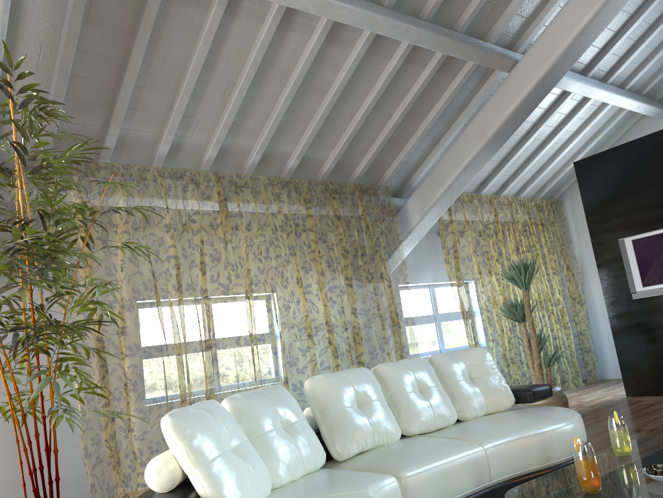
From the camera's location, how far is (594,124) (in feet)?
23.9

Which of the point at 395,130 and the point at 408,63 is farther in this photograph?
the point at 395,130

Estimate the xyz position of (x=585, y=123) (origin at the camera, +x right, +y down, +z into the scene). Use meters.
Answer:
(3.16, -1.56, 7.13)

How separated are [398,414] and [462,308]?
14572 millimetres

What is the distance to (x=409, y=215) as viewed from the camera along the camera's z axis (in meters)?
6.31

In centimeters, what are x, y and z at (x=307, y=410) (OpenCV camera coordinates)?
(-12, 84, 299)

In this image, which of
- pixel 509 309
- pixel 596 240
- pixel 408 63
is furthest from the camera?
pixel 596 240

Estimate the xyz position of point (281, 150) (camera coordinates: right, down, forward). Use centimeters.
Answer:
(-46, -91, 530)

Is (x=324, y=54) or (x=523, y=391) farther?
(x=324, y=54)

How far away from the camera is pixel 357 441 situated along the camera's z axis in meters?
2.81

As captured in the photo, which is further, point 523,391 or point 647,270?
point 647,270

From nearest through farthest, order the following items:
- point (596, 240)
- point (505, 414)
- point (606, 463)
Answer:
point (606, 463), point (505, 414), point (596, 240)

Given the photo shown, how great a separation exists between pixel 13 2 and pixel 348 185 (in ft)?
25.9

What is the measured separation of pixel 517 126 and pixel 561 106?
4.44ft

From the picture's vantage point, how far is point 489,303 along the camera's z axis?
42.8 feet

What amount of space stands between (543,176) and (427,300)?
232cm

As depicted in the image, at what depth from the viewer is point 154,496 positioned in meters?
1.94

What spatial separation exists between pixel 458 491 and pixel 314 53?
331 cm

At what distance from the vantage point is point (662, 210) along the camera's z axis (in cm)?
576

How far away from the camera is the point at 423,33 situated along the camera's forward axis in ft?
14.8

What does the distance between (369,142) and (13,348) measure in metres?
3.96

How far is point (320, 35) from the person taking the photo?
4380 mm

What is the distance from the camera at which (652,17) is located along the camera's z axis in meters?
5.98
